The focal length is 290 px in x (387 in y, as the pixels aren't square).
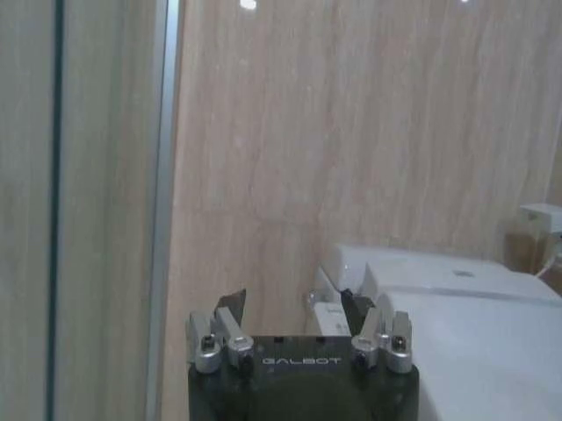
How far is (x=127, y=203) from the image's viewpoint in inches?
24.21

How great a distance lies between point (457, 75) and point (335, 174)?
1.296 ft

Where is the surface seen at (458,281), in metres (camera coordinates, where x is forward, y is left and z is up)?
(0.518, -0.319, -0.091)

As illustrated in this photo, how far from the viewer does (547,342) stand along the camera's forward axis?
0.434 meters

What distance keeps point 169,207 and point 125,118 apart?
0.172 meters

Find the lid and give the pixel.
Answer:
[491, 352]

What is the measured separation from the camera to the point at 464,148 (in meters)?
0.795

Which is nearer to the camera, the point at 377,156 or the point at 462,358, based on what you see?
the point at 462,358

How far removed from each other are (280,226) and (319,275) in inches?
5.30

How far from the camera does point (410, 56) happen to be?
73.8 centimetres

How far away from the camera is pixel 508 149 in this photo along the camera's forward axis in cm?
81.9

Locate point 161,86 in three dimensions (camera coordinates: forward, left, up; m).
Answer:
(0.626, 0.272, 0.213)

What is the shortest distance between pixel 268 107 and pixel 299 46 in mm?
133

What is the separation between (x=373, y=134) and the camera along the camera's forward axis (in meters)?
0.746

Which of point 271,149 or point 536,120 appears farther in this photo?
point 536,120

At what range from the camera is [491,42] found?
77.3 cm

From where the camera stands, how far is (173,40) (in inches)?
24.54

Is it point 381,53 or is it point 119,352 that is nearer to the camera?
point 119,352
